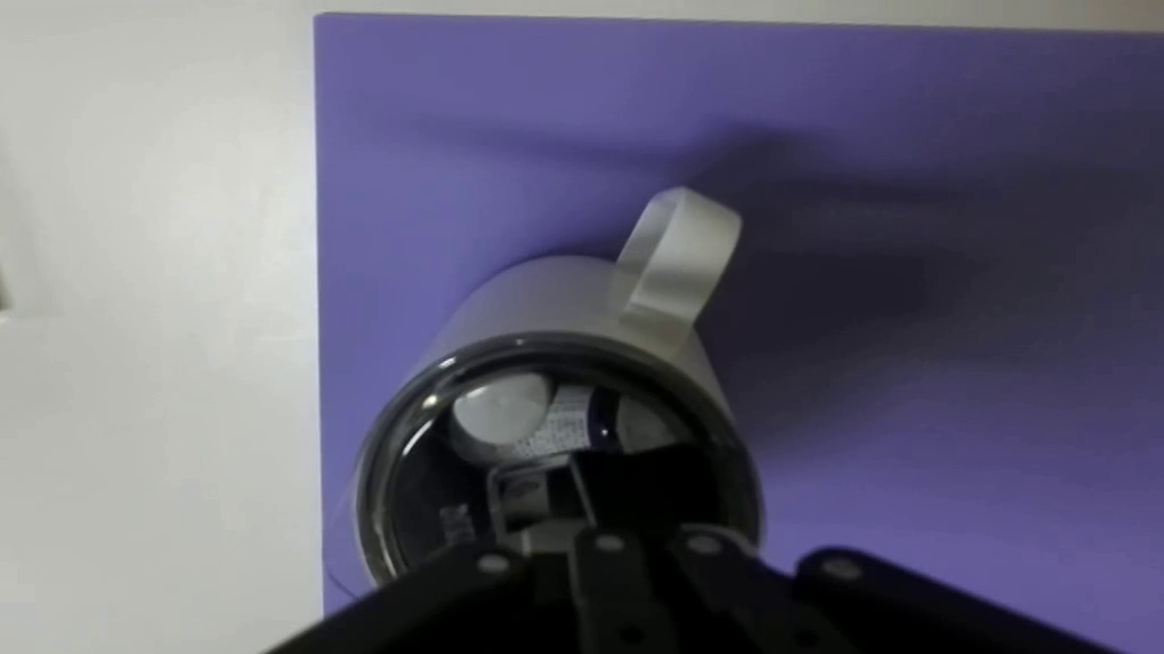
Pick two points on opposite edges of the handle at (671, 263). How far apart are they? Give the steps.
Physical size ≈ 3.1 cm
Edges: (637, 329), (706, 198)
Size in the image = √((706 - 637)² + (329 - 198)²) = 148 px
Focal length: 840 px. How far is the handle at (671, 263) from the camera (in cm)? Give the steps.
Depth = focal length × physical size / size in the image = 840 × 3.1 / 148 = 17.6 cm
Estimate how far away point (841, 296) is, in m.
0.24
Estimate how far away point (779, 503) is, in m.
0.27
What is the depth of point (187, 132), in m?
0.26
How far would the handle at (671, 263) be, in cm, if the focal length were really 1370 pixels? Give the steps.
Depth = focal length × physical size / size in the image = 1370 × 3.1 / 148 = 28.7 cm
